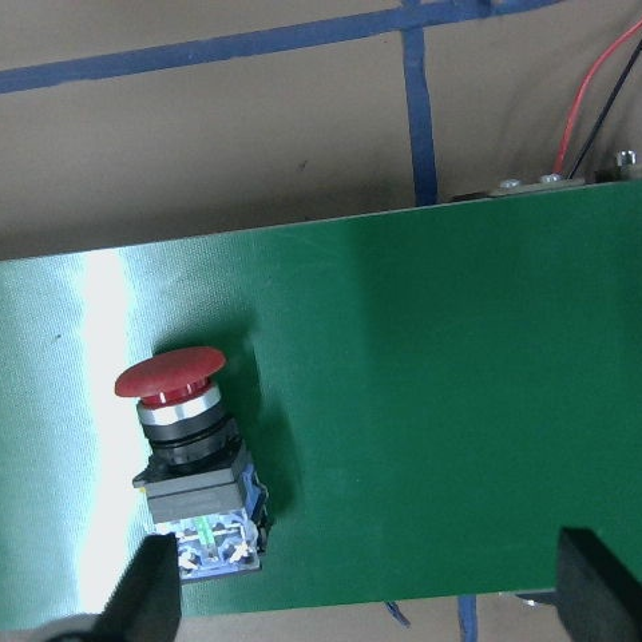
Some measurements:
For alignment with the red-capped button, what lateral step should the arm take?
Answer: Roughly 62 millimeters left.
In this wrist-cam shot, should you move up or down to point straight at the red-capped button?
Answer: Shift up.
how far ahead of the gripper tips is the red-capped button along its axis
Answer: Approximately 57 millimeters.
